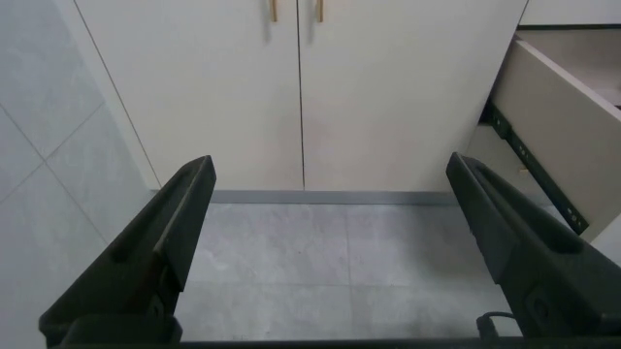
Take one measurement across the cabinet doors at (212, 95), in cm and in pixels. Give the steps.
Physical size ~ 40.7 cm
Edges: (117, 95), (299, 95)
Size in pixels = 299 - 117 = 182 px
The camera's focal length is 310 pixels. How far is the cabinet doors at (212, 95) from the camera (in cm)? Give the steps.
Depth = focal length * physical size / size in pixels = 310 * 40.7 / 182 = 69.3 cm
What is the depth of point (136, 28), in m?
0.60
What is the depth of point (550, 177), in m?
0.55
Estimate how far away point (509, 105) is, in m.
0.65
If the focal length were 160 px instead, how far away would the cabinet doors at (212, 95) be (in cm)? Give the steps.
Depth = focal length * physical size / size in pixels = 160 * 40.7 / 182 = 35.8 cm
